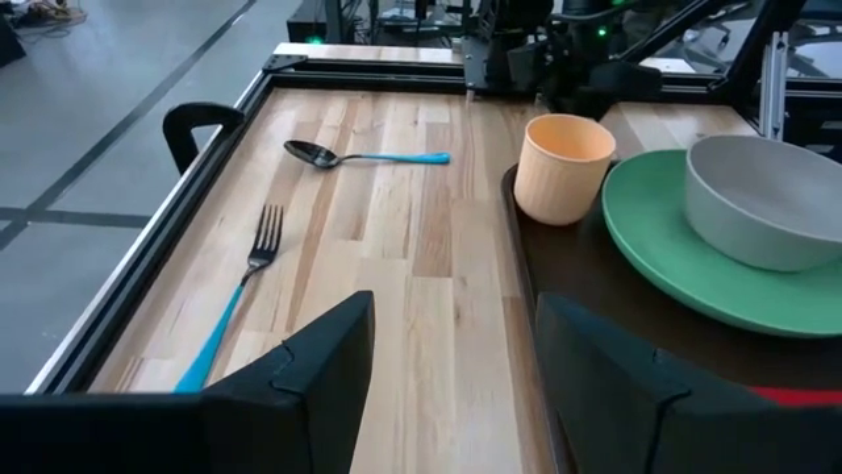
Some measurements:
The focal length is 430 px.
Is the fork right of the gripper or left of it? left
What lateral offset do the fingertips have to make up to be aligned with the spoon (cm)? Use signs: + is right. -15.4
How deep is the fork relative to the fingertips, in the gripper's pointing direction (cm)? 30.9
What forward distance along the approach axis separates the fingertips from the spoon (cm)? 42.1
